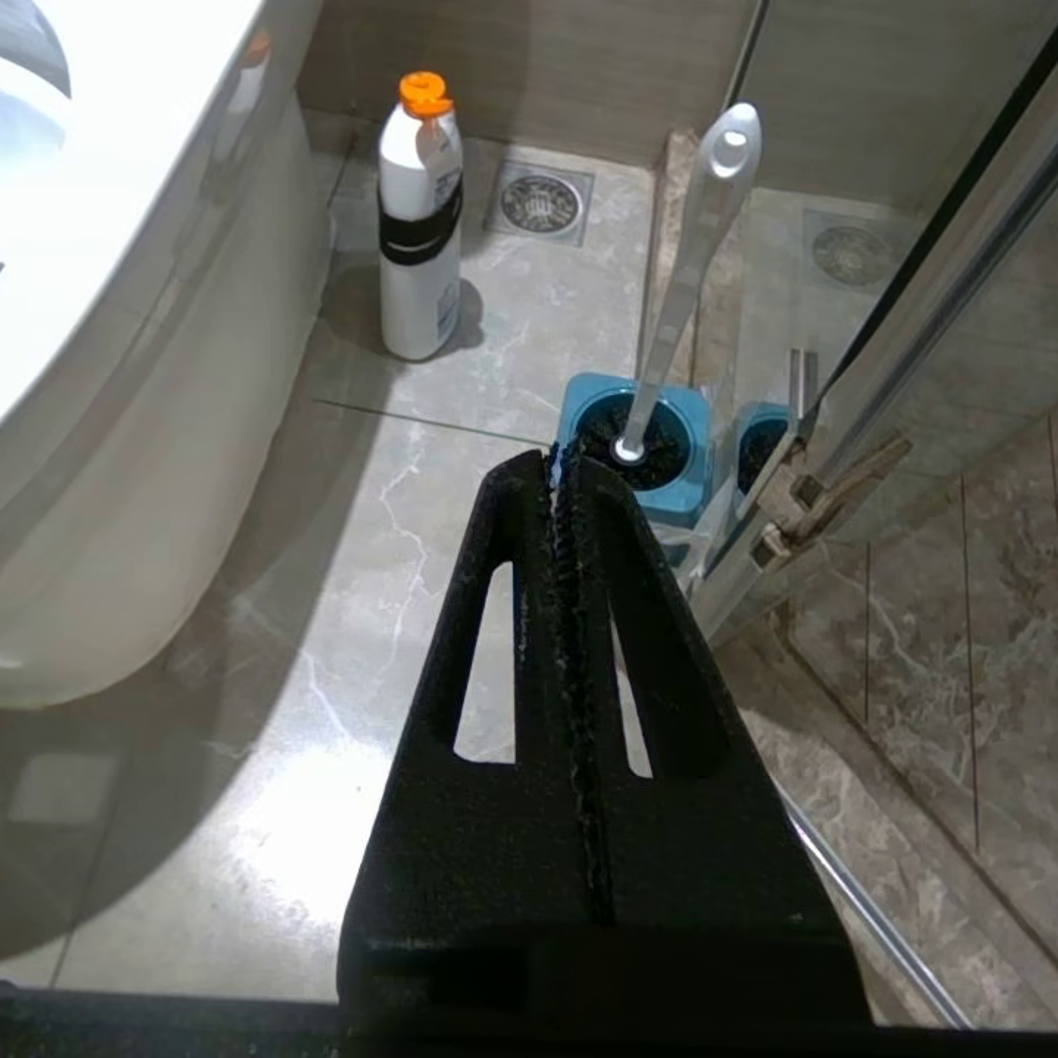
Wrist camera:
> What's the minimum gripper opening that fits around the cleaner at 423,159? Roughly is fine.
61 millimeters
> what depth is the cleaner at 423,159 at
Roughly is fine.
Maybe 666 millimeters.
